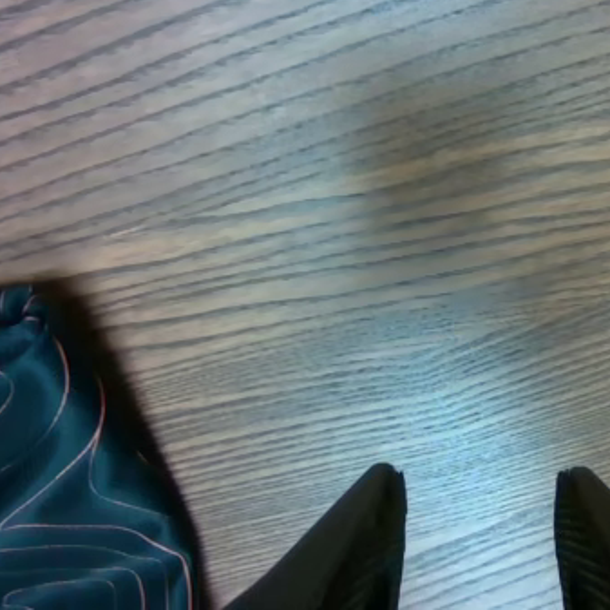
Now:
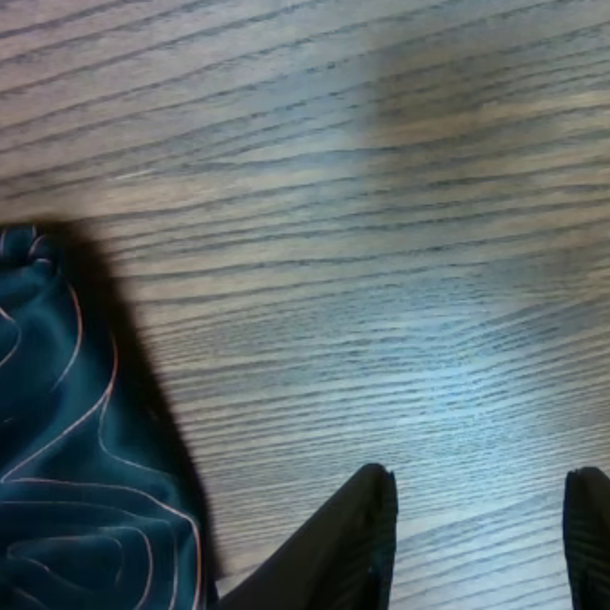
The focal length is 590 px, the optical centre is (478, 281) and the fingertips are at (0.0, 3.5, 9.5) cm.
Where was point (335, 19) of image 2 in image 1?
[300, 85]
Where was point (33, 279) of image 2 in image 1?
[23, 335]
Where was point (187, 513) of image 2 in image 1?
[178, 550]
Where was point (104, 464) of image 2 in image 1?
[95, 505]
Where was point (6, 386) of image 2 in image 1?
[2, 435]
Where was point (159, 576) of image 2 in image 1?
out of view
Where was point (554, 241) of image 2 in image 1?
[510, 270]
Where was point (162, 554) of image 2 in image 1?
[154, 594]
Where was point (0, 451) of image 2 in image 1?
out of view
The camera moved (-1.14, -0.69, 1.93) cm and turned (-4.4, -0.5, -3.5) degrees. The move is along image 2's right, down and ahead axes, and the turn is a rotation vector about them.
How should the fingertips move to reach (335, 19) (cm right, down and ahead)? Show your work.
Same point in image 1: (300, 85)
Lens distortion: small
Without the rotation = (300, 85) rotated by (4.4, 0.5, 3.5) degrees = (314, 23)
Shift in x = 314 − 335 = -21 px
Pixels from centre = 314 − 478 = -164 px
Depth = (focal length × move right − pixels from centre × move ahead) / shift = (590 × (-1.14) − (-164) × 1.93) / (-21) = (-672.6 − (-316.52)) / (-21) = -356.08 / (-21) = 17.0 cm
Right of the camera = (x − centre x) × depth / focal length = (335 − 478) × 17.0 / 590 = -4.1 cm
Down from the camera = (y − centre y) × depth / focal length = (19 − 281) × 17.0 / 590 = -7.5 cm
From the fingertips = (right, down, depth) − fingertips = (-4.1, -7.5, 17.0) − (0.0, 3.5, 9.5) = (-4.1, -11.0, 7.5) cm
Between the fingers? no
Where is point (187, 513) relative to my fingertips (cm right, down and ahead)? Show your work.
Same point in image 1: (178, 550)
Lens distortion: small
Without the rotation = (178, 550) rotated by (4.4, 0.5, 3.5) degrees = (179, 478)
Shift in y = 478 − 513 = -35 px
Pixels from centre = 478 − 281 = 197 px
Depth = (focal length × move down − pixels from centre × move ahead) / shift = (590 × (-0.69) − 197 × 1.93) / (-35) = (-407.1 − 380.21) / (-35) = -787.31 / (-35) = 22.5 cm
Right of the camera = (x − centre x) × depth / focal length = (187 − 478) × 22.5 / 590 = -11.1 cm
Down from the camera = (y − centre y) × depth / focal length = (513 − 281) × 22.5 / 590 = 8.8 cm
From the fingertips = (right, down, depth) − fingertips = (-11.1, 8.8, 22.5) − (0.0, 3.5, 9.5) = (-11.1, 5.3, 13.0) cm
Between the fingers? no
